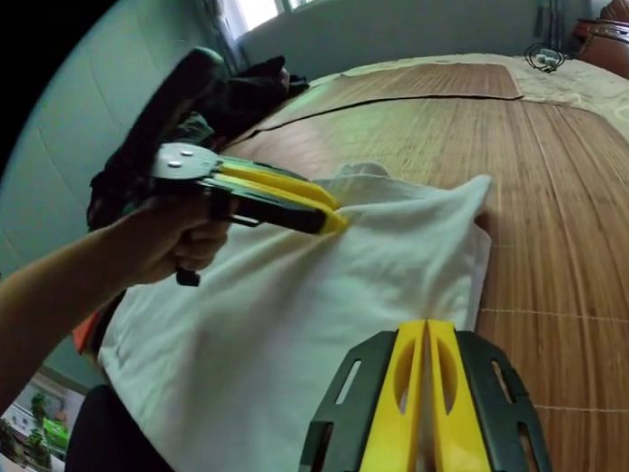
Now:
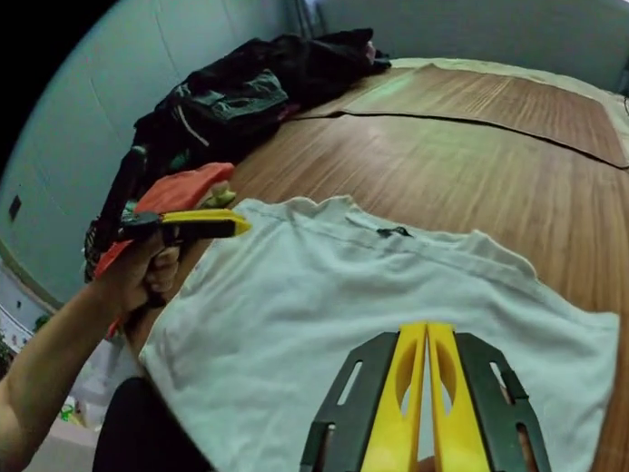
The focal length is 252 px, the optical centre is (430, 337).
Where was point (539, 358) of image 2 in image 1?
[392, 232]
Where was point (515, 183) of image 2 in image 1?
[393, 130]
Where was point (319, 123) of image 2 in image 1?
[241, 145]
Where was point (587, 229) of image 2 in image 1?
[463, 140]
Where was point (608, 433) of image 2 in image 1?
[503, 290]
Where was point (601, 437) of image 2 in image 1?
[492, 295]
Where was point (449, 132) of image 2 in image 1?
[343, 116]
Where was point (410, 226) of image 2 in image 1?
hidden
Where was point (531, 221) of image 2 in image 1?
[402, 148]
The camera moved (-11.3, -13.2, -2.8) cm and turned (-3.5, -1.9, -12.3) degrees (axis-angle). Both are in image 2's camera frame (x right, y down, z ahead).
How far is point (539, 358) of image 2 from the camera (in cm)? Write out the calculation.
Match in image 1: (392, 232)
Lens distortion: too large to triangulate
Depth by eye ≈ 23.6 cm
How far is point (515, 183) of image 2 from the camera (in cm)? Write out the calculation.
Match in image 1: (393, 130)
Lens distortion: too large to triangulate
Depth by eye ≈ 35.6 cm
